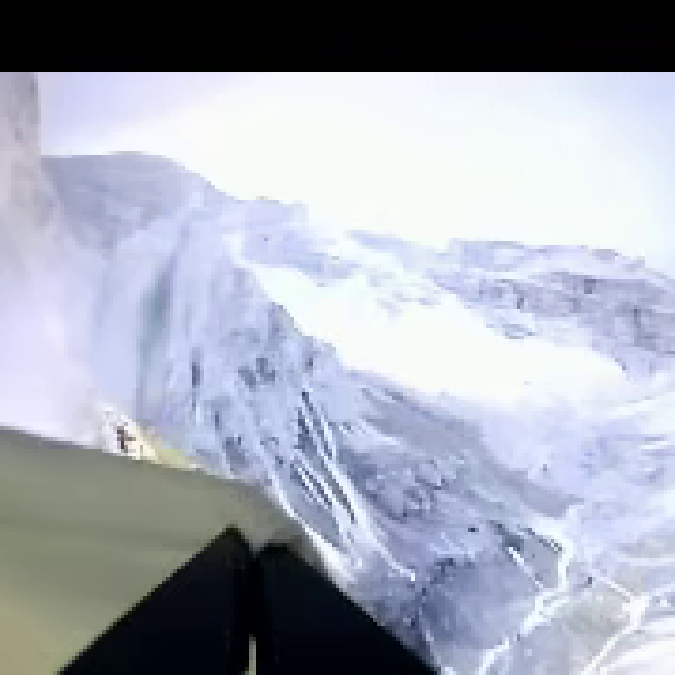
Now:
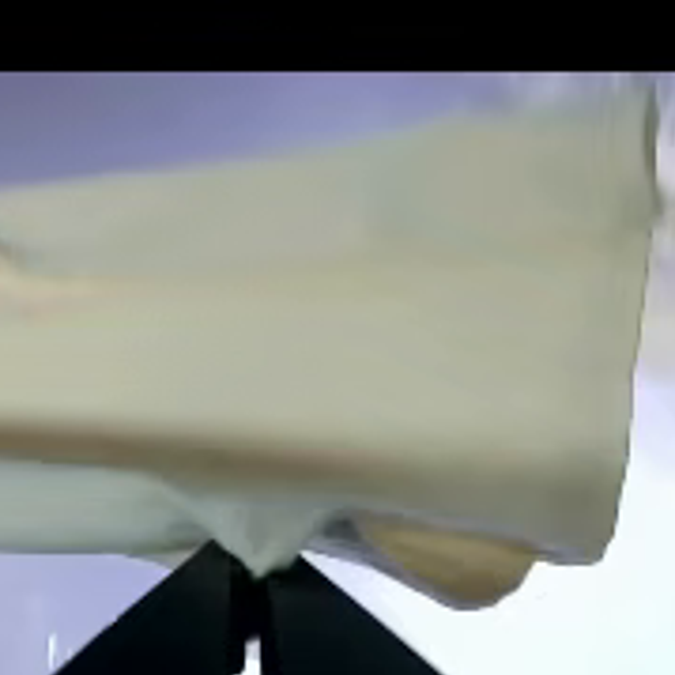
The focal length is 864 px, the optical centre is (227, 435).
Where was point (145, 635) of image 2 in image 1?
on the gripper
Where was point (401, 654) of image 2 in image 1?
on the gripper
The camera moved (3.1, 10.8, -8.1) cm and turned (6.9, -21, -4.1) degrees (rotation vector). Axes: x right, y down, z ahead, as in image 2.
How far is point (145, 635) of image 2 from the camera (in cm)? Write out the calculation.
Same point in image 1: it moves with the camera, so can't triangulate
Depth by eye ≈ 13.8 cm
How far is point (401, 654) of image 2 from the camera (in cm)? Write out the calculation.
Same point in image 1: it moves with the camera, so can't triangulate
Depth by eye ≈ 13.4 cm
